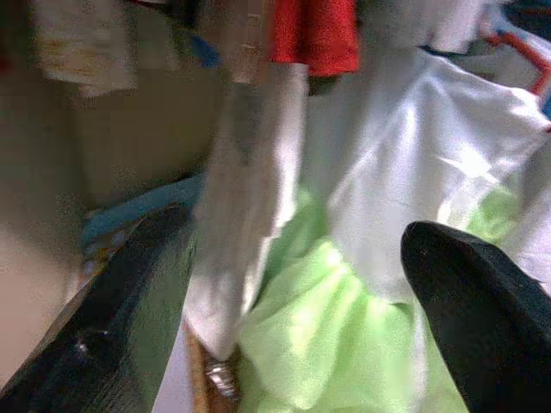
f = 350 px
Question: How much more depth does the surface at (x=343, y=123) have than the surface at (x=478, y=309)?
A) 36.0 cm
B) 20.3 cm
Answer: A

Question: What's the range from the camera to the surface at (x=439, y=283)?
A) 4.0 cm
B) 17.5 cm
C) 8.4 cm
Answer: C

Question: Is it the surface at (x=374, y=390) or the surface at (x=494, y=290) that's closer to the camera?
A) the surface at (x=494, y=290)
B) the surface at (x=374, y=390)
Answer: A

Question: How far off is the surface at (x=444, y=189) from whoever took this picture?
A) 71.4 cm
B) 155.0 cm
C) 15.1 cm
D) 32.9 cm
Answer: D

